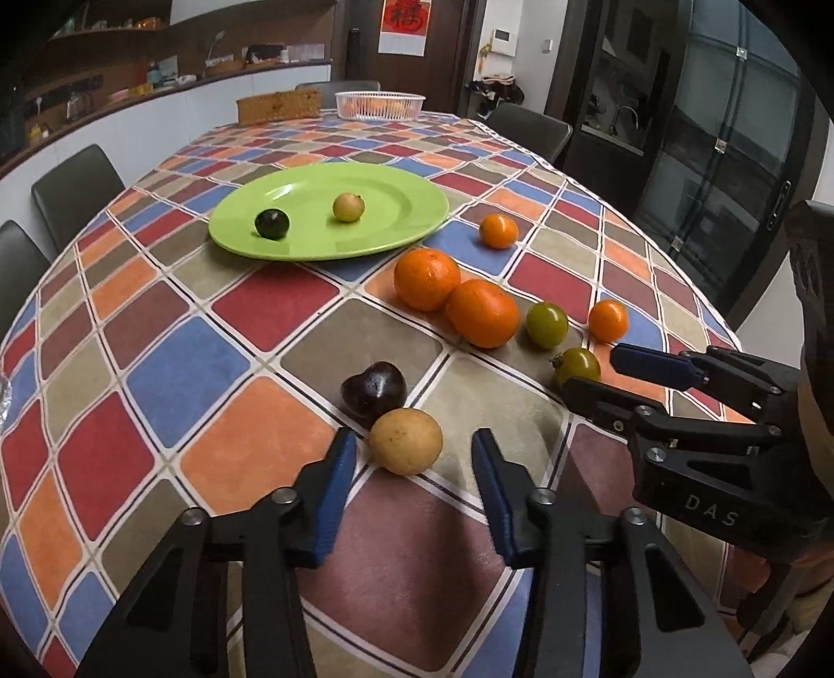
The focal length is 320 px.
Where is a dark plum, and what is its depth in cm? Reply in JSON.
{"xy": [374, 390], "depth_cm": 13.3}
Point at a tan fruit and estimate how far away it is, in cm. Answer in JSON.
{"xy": [405, 441], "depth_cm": 11.8}
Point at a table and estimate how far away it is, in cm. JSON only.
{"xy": [156, 324], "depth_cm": 16.8}
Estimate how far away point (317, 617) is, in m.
0.086
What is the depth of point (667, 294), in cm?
27.4
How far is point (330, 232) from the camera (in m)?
0.243
